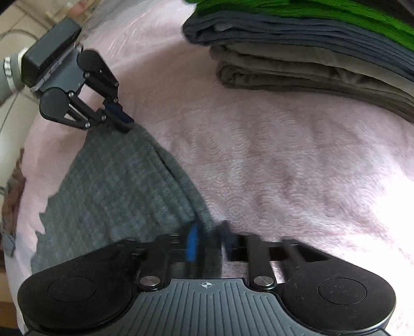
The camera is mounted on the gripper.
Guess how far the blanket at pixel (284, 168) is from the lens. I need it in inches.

6

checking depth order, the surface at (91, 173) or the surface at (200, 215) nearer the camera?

surface at (200, 215)

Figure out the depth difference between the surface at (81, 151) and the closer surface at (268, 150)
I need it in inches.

5

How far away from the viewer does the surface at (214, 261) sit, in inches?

5

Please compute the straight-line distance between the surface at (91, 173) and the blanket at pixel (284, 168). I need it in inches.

10

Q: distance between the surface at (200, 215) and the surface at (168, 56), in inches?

11

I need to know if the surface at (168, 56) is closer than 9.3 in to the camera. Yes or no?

No

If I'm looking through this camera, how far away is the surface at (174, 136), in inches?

9

